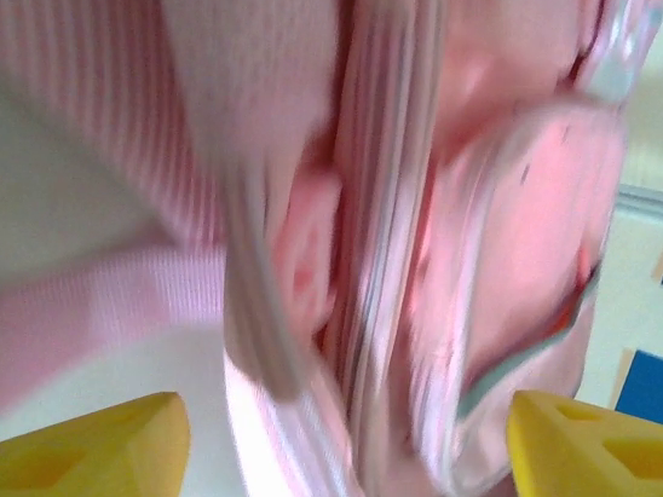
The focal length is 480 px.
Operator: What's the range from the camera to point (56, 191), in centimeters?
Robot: It's 10.6 cm away.
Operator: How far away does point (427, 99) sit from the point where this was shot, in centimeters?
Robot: It's about 10.3 cm away.
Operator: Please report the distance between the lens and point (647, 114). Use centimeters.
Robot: I'd estimate 59.8 cm.
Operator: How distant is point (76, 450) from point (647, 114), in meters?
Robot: Just about 0.719 m.
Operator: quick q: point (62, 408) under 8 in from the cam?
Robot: yes
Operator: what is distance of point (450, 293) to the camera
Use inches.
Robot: 5.2 in or so.
